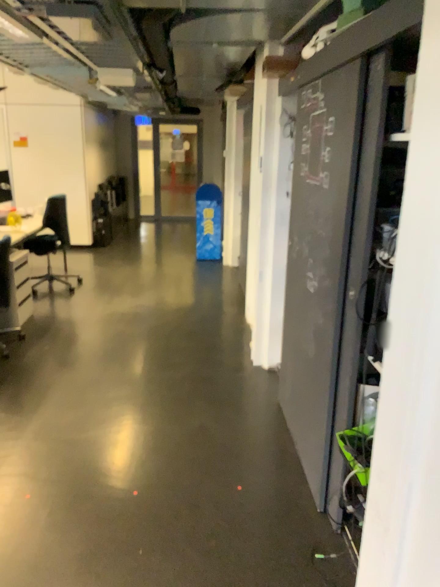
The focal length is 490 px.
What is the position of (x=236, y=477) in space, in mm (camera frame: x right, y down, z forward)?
(84, 941, 2447)

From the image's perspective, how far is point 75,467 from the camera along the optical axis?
2.50 m

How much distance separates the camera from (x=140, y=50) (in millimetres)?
2975

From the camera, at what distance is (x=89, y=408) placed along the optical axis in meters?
3.06

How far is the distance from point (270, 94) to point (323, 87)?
1.10 m

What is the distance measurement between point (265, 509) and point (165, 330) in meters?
2.28

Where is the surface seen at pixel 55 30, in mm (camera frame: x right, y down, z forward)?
(-771, -1208, 2320)

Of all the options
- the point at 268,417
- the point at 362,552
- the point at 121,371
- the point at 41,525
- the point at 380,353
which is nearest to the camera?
the point at 362,552

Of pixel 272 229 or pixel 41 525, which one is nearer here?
pixel 41 525

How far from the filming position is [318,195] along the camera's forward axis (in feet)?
7.35

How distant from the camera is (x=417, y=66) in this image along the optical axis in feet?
3.93

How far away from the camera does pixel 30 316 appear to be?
446 centimetres

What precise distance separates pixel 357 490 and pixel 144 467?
1.08 metres

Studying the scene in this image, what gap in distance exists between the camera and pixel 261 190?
3367mm

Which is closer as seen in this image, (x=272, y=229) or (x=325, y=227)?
(x=325, y=227)

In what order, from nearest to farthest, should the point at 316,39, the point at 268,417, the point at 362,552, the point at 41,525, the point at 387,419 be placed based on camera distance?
the point at 387,419, the point at 362,552, the point at 41,525, the point at 316,39, the point at 268,417

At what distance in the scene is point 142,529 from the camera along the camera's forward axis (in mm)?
2105

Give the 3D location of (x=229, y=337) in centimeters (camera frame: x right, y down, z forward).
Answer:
(9, 43, 425)

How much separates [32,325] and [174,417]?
1947 mm

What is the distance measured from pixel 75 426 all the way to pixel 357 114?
223 cm

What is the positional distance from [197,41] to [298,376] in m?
1.94

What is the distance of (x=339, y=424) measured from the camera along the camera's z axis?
6.74 ft

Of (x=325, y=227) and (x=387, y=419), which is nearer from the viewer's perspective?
(x=387, y=419)
